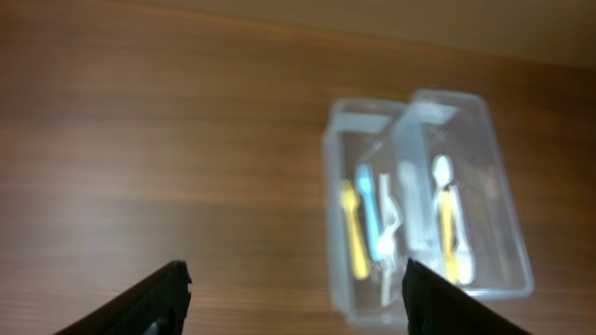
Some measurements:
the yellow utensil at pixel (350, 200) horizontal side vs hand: right
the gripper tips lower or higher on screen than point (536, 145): lower
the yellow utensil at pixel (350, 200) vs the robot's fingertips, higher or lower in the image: higher
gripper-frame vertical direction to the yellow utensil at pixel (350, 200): down
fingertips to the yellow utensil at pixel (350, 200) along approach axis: 360 mm
